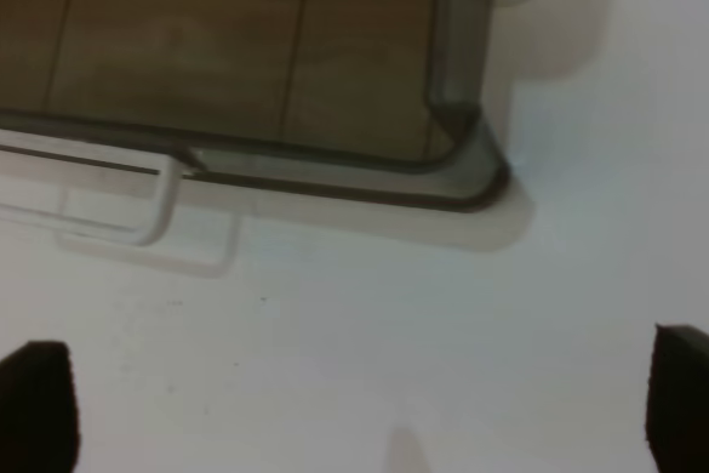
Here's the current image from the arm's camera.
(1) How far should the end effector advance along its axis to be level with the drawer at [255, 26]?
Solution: about 25.0 cm
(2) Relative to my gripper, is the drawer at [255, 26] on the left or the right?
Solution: left
